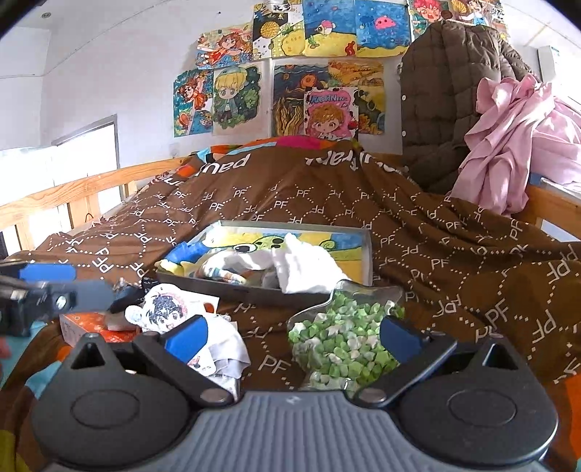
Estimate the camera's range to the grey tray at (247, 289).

Approximately 0.375 metres.

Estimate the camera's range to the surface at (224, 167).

Approximately 0.832 metres.

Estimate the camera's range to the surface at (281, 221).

Approximately 0.650 metres.

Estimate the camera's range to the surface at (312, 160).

Approximately 0.767 metres.

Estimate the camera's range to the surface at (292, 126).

Approximately 1.159 metres.

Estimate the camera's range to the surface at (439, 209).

Approximately 0.493 metres.

